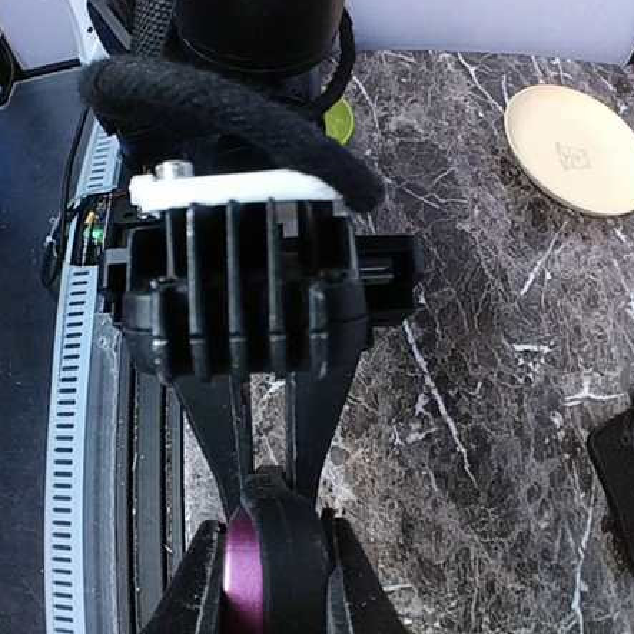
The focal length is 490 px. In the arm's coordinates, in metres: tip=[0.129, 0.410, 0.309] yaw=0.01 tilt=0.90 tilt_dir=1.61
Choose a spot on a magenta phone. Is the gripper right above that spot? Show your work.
Magenta phone: pixel (244, 577)
Going straight down, the gripper lands at: (275, 541)
Error right in the picture ≈ -0.004 m
Error up in the picture ≈ -0.005 m
Picture right, in the arm's axes = (cos(yaw), sin(yaw)) = (cos(0.01), sin(0.01)) = (1.000, 0.010)
Picture up, in the arm's axes = (-sin(yaw), cos(yaw)) = (-0.010, 1.000)
Move = error right * picture right + error up * picture up = -0.004 * (1.000, 0.010) + (-0.005) * (-0.010, 1.000) = (-0.004, -0.005) m
Target = tip + move = (0.129, 0.410) + (-0.004, -0.005) = (0.125, 0.405) m
Length of the move = sqrt((-0.004)^2 + (-0.005)^2) = 0.006 m
Lined up (within 0.02 m)? 0.006 < 0.02, so yes
